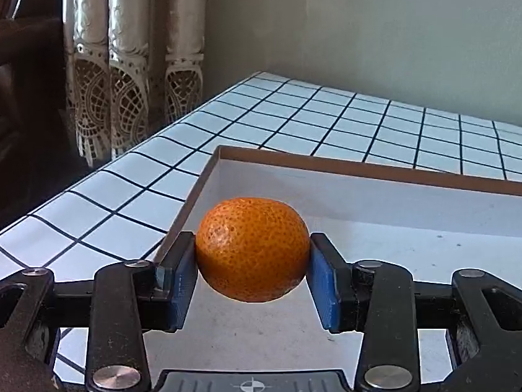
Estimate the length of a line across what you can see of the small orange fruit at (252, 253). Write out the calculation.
Real size ≈ 3.2 cm
Edges: (252, 198), (252, 301)
Apparent size = 301 - 198 = 103 px
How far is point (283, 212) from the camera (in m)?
0.143
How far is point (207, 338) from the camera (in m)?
0.218
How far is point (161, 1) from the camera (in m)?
0.625
